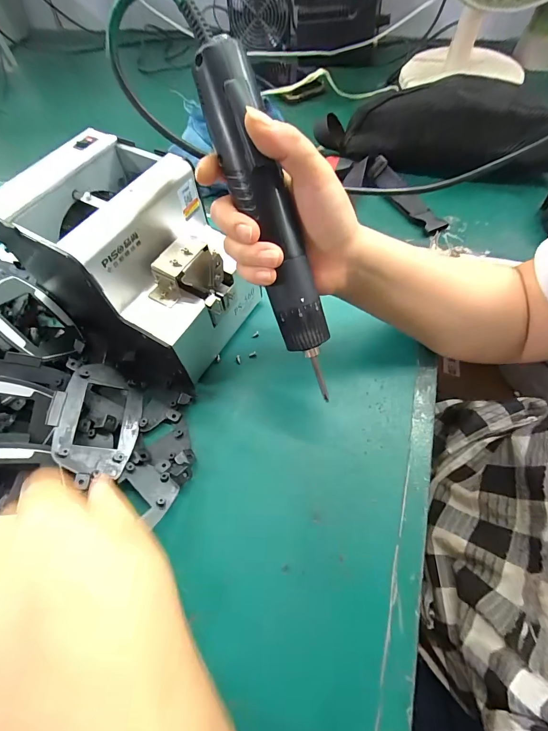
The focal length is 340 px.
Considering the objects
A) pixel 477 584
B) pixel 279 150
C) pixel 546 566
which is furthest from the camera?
pixel 477 584

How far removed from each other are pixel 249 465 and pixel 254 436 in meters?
0.02

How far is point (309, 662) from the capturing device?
24.0 cm

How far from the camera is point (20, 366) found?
0.29 metres

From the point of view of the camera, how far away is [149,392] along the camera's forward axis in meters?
0.31

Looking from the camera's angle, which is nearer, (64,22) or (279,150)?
(279,150)

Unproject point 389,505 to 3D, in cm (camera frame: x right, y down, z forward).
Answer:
(8.9, 10.8, 27.5)

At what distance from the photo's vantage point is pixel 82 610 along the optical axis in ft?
0.46

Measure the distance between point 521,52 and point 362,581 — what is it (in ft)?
2.78

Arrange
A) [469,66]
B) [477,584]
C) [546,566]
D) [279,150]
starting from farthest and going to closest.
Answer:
[469,66] > [477,584] > [546,566] > [279,150]

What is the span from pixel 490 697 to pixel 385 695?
0.358 ft

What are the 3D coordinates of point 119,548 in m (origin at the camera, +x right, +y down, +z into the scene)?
(-0.074, 0.086, 0.163)

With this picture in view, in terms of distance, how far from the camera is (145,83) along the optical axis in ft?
2.30

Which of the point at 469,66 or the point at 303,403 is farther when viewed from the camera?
the point at 469,66

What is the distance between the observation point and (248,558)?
0.26 meters

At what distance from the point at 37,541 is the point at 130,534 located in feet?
0.13

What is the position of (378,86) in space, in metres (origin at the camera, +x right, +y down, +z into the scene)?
(0.187, -0.505, 0.594)

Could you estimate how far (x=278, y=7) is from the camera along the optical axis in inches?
24.93

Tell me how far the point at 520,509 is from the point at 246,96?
40.2 centimetres

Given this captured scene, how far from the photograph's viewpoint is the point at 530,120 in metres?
0.41

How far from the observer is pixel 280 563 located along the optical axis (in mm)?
261

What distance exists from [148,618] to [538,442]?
0.32 m

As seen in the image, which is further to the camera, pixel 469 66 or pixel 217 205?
pixel 469 66
